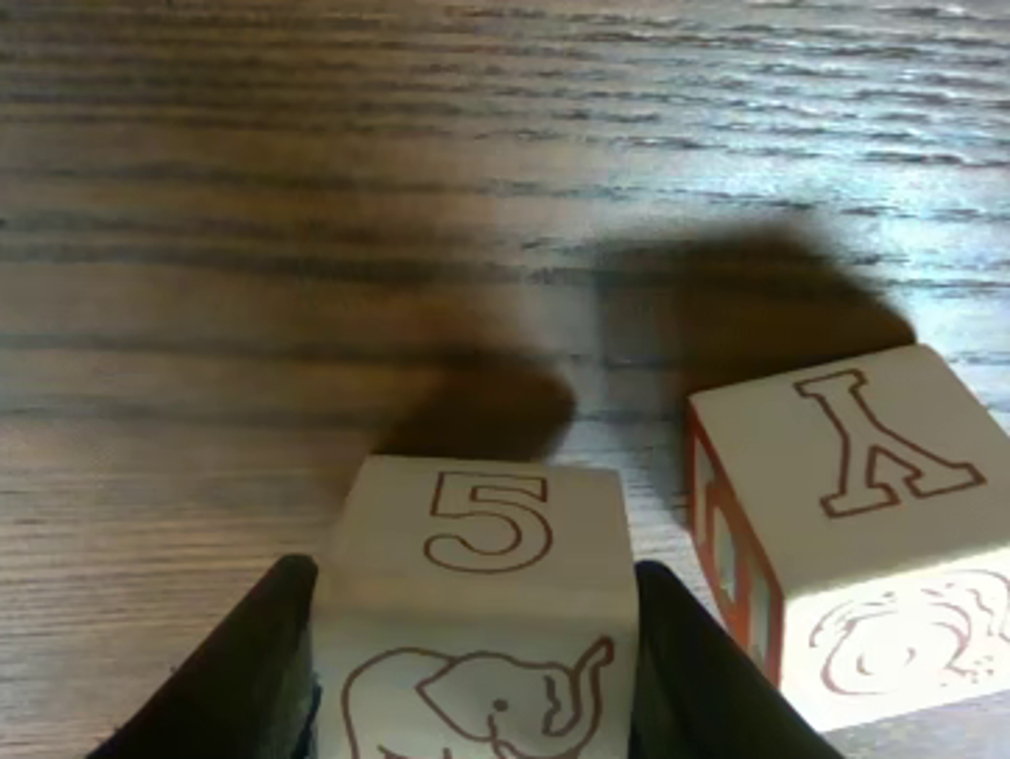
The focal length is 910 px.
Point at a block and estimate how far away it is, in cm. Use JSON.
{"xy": [885, 537], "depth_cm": 8.8}
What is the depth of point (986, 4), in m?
0.089
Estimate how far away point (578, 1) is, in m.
0.083
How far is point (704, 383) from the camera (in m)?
0.112
